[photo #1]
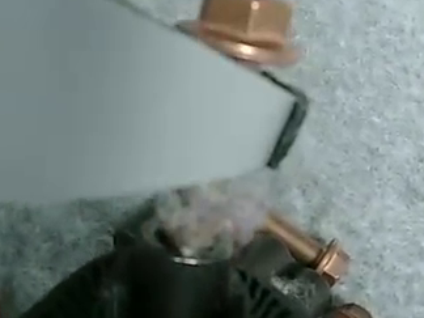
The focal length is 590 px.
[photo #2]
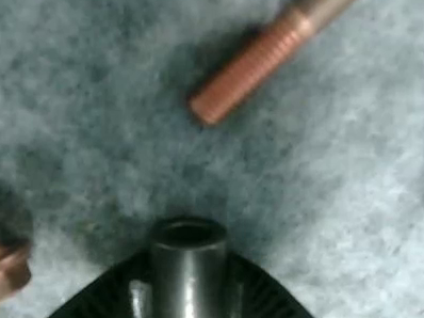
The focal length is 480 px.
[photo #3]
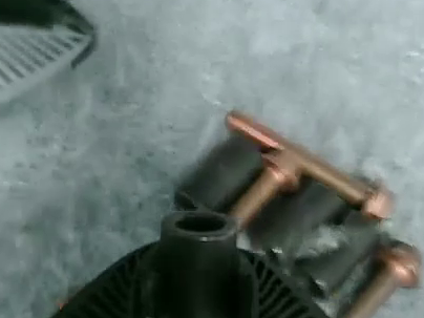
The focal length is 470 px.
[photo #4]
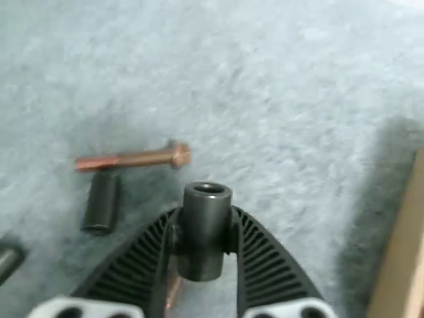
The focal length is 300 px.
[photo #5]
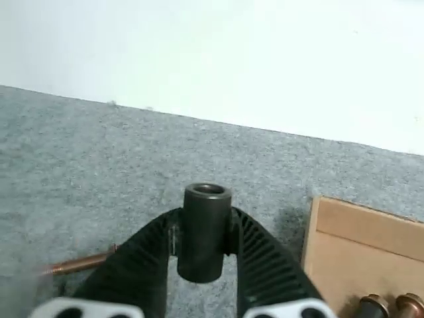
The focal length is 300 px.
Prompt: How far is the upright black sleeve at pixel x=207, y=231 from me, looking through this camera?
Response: 11.7 centimetres.

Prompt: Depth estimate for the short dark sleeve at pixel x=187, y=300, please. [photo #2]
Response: 11.0 centimetres.

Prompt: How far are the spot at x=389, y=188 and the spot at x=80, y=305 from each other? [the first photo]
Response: 19.6 centimetres.

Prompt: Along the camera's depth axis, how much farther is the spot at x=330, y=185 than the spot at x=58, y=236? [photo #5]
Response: 11.2 centimetres.

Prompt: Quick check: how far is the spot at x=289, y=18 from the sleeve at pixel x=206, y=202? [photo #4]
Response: 25.7 centimetres.

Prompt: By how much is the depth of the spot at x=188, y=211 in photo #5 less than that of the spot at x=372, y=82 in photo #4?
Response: 14.6 centimetres.

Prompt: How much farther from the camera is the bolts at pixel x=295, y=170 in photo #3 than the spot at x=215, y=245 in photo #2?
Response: 7.7 centimetres.

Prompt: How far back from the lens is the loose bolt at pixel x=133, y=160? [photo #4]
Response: 19.4 centimetres.

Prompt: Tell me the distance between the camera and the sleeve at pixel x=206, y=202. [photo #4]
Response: 11.6 centimetres.

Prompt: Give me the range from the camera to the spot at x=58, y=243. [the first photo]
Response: 19.9 centimetres.

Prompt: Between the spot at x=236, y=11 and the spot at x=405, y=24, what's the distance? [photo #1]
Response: 29.0 centimetres.

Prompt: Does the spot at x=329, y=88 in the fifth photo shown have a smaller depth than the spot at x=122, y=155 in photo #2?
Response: No.

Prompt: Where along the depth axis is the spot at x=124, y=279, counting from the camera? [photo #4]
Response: 8.4 centimetres.

